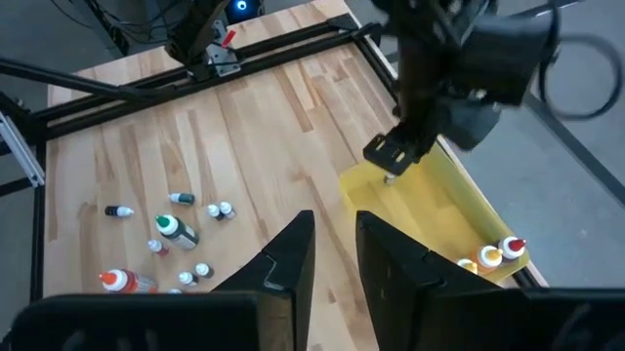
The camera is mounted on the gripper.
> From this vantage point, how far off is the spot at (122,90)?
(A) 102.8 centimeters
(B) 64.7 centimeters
B
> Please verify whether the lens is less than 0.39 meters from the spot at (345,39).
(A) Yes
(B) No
B
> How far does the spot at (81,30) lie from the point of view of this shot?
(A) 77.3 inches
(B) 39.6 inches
A
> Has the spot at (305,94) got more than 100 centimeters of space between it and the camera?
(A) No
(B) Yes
A
